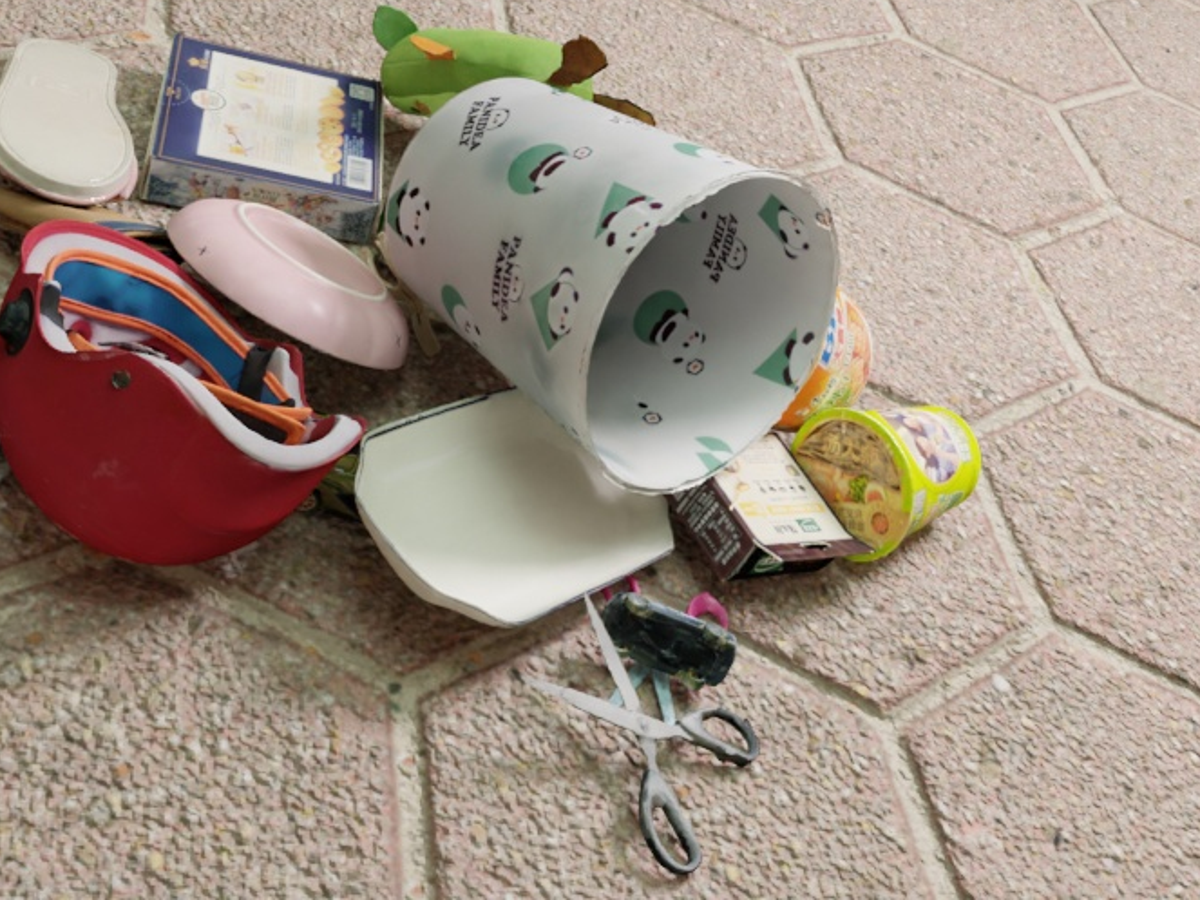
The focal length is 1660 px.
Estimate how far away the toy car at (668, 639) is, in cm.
106.2
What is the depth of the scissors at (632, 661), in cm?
100.8
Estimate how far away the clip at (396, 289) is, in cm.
125.4
